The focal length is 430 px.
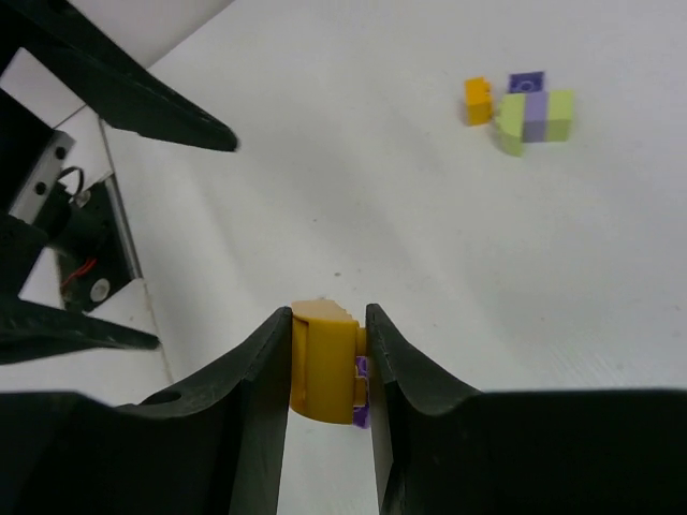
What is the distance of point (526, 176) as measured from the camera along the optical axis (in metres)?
0.381

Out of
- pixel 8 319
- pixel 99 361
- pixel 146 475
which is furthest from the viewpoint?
pixel 99 361

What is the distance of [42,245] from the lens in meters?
0.199

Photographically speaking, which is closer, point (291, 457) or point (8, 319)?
point (8, 319)

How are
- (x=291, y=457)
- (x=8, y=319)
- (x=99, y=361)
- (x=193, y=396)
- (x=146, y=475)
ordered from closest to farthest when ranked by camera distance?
(x=146, y=475)
(x=193, y=396)
(x=8, y=319)
(x=291, y=457)
(x=99, y=361)

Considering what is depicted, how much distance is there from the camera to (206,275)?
478 millimetres

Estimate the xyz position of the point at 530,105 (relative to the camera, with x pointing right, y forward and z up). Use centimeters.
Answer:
(16.4, 37.3, 13.7)

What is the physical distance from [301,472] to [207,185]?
354 mm

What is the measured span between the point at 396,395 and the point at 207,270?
1.439 ft

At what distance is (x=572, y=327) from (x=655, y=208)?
11.7 cm

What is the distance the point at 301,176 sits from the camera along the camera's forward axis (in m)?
0.481

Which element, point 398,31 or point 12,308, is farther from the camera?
point 398,31

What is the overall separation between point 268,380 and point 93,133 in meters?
0.737

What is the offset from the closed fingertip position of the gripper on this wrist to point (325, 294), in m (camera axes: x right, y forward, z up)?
(-0.014, 0.262, -0.014)

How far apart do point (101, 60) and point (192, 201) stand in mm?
378

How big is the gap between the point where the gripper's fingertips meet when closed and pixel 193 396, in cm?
7.9

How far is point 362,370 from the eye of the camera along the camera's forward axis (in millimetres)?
133

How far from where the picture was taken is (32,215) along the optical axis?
196 mm

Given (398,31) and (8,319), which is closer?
(8,319)

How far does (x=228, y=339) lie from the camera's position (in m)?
0.434

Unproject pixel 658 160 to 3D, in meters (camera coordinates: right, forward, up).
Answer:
(0.257, 0.345, 0.082)

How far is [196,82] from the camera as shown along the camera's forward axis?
630 mm

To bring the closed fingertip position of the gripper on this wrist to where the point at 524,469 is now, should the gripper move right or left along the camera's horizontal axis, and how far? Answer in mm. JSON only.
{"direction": "right", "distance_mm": 18}

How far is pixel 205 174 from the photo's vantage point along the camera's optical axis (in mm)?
543

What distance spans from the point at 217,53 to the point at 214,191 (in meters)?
0.258

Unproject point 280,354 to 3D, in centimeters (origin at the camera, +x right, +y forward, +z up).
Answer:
(-1.7, 10.9, -2.4)

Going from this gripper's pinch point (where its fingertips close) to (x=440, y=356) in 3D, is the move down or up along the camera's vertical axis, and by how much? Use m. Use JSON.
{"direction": "down", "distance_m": 0.060}
